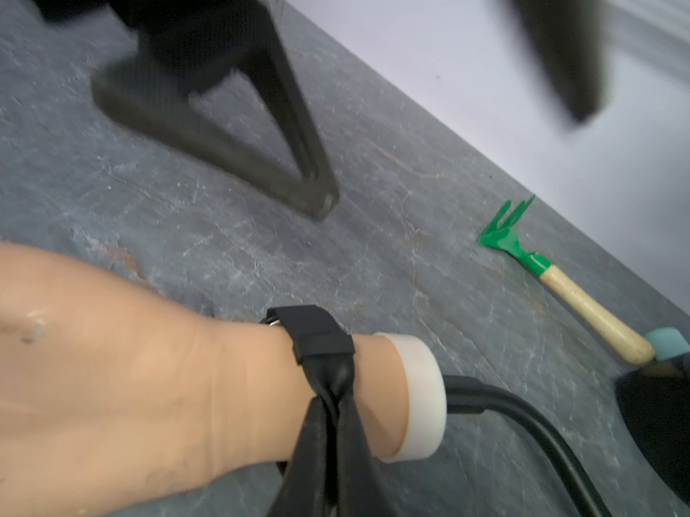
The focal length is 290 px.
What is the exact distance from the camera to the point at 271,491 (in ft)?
0.403

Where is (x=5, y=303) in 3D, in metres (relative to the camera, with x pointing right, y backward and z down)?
(-0.090, -0.071, 0.011)

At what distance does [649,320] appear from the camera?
32.6 centimetres

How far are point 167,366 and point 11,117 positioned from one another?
238 millimetres

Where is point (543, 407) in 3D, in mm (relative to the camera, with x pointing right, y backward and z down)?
(132, -205, 93)

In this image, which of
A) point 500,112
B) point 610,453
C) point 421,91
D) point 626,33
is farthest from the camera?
point 421,91

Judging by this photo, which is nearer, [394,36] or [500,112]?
[500,112]

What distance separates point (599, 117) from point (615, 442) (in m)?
0.341

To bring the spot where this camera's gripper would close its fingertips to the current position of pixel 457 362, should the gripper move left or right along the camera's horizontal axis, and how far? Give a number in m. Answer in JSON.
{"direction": "right", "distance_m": 0.081}

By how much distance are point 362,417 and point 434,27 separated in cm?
53.0

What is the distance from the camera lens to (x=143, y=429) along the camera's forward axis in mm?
84

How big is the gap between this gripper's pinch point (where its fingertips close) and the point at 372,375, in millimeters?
23

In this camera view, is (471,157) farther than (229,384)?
Yes

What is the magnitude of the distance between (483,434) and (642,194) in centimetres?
36.7

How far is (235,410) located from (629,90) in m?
0.491

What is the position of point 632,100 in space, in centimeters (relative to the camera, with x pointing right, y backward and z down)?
(32.5, -34.8, -16.8)

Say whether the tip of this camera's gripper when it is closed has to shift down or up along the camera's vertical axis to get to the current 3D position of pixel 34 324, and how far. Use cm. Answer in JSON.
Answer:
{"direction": "up", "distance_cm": 3.2}

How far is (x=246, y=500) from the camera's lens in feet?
0.386

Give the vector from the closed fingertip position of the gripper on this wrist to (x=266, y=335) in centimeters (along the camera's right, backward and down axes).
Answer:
(-2.3, -0.8, -2.3)

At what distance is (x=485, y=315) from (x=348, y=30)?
1.767 ft

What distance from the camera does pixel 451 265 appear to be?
10.29 inches

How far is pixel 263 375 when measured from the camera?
97 millimetres

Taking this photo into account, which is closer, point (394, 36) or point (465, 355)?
point (465, 355)

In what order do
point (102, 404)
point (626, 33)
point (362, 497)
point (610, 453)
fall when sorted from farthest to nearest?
point (626, 33), point (610, 453), point (102, 404), point (362, 497)

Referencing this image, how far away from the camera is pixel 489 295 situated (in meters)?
0.255

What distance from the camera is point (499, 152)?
0.443 meters

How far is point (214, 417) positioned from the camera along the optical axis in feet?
0.297
